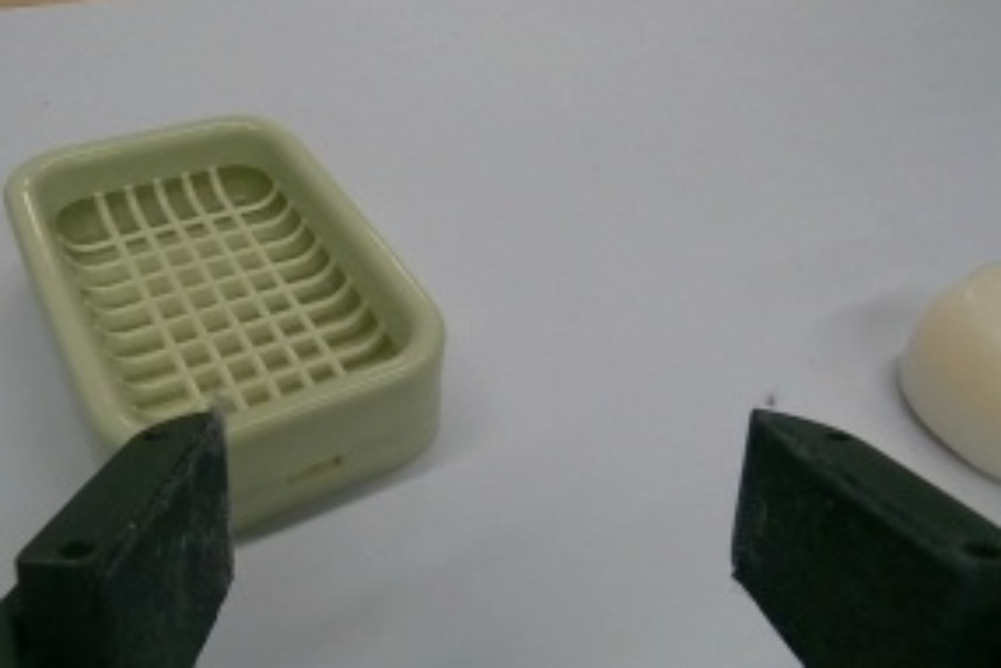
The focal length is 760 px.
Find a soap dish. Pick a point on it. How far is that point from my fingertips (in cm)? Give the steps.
Where the fingertips would meet: at (467, 467), depth ≈ 11.4 cm
Soap dish: at (218, 313), depth ≈ 20.1 cm
Ahead = object depth − fingertip depth = 20.1 − 11.4 = 8.7 cm
Right of the fingertips ≈ -5.8 cm
Down from the fingertips ≈ -3.5 cm
Straight-line distance = √(ahead² + right² + down²) = √(8.7² + (-5.8)² + (-3.5)²) = 11.0 cm
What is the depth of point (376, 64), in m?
0.331
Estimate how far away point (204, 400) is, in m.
0.181
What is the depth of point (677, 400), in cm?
21.7
